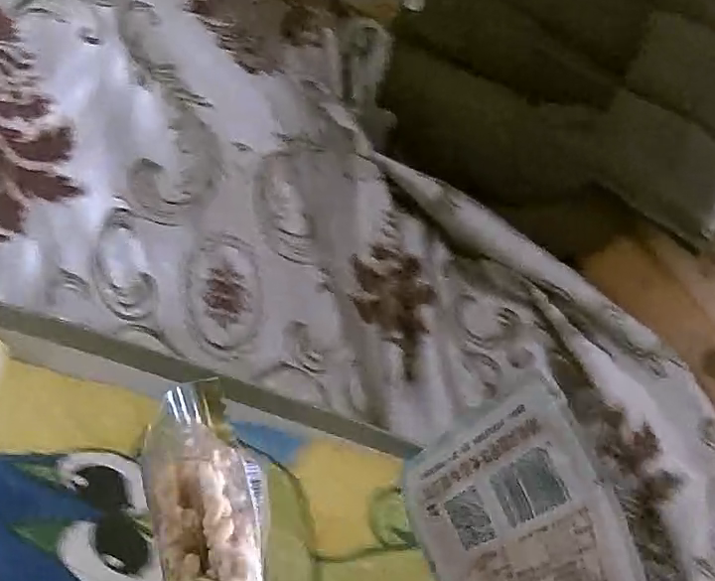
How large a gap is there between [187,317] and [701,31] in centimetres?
51.3

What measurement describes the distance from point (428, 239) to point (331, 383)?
0.774ft

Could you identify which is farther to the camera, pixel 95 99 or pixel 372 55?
pixel 372 55

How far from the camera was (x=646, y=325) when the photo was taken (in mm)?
622

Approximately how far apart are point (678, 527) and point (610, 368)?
0.446ft

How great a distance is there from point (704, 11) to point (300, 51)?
44.6 cm

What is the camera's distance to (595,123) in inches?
25.75

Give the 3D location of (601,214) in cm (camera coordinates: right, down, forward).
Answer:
(23.2, -7.9, 68.2)

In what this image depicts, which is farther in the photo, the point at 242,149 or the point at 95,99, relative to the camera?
the point at 242,149

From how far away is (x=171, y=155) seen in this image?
0.504m

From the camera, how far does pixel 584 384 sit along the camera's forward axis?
1.836ft

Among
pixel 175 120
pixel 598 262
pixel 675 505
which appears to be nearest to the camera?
pixel 675 505

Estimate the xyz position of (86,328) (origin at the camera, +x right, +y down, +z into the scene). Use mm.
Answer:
(-147, 18, 387)

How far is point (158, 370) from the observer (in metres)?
0.406

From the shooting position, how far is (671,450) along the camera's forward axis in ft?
1.638

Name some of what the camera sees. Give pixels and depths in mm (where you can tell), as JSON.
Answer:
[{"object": "shallow grey tray", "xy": [177, 363], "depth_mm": 405}, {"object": "flat silver packet", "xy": [531, 539]}]

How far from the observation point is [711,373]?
57.1 cm

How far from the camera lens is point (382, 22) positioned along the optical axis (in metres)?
0.897
